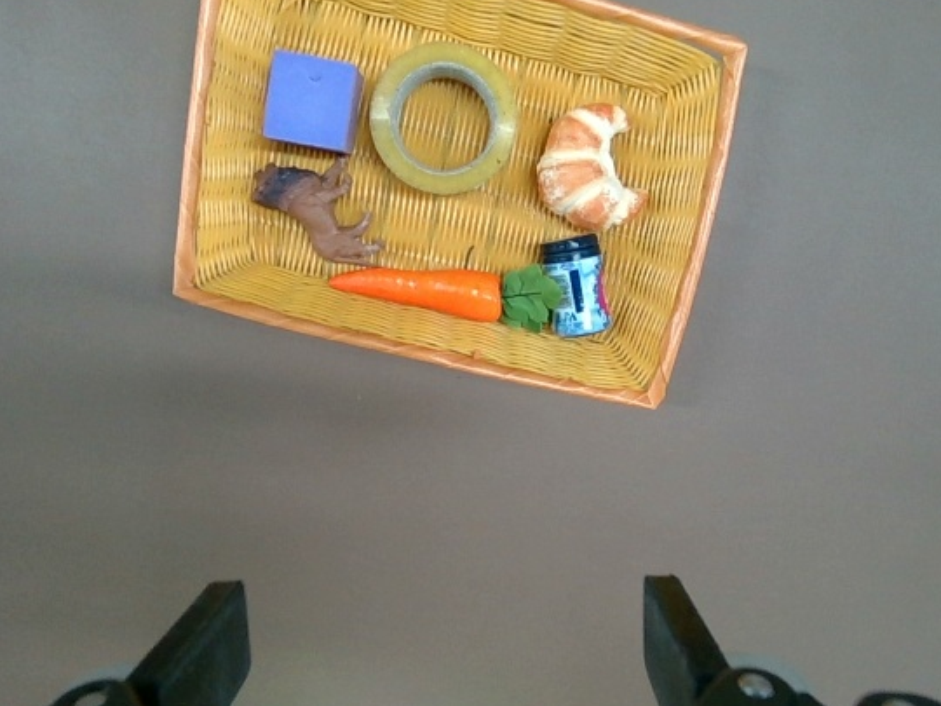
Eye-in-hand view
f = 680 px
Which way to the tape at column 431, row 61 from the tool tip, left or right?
left
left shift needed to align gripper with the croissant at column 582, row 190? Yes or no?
no
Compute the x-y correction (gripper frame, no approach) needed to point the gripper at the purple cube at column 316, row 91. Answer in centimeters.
11.4 centimeters left; 20.4 centimeters up
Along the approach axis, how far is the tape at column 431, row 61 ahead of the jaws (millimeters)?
373 millimeters
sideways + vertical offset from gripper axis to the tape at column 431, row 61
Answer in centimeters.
3.2 centimeters left; 23.0 centimeters up
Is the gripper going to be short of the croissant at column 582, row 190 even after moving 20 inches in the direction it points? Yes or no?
no
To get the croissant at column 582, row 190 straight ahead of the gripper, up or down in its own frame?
up
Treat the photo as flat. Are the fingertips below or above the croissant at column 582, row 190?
below
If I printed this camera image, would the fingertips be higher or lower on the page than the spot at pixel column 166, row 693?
higher
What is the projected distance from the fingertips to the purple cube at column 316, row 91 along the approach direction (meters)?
0.354 meters
